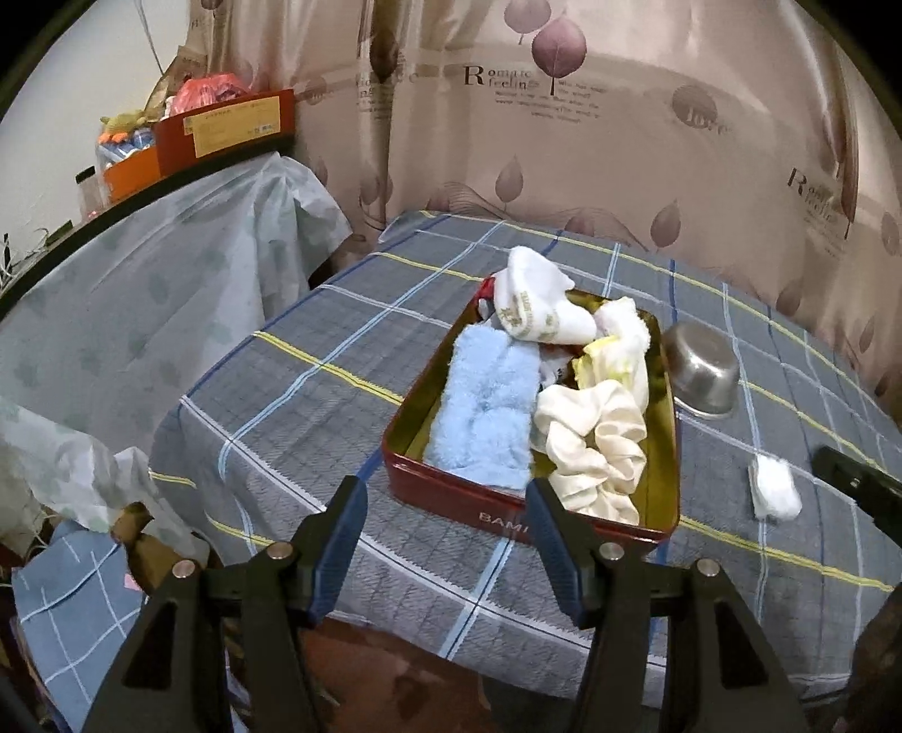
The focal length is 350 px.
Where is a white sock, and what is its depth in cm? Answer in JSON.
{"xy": [536, 307], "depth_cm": 21.0}
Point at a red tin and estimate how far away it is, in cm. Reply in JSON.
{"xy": [510, 510], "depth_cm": 17.6}
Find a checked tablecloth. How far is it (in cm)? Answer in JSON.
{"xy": [316, 394], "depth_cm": 27.8}
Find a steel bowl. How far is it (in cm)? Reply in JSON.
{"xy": [702, 370], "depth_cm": 26.5}
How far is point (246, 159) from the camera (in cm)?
55.7
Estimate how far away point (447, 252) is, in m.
0.48
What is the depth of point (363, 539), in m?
0.19
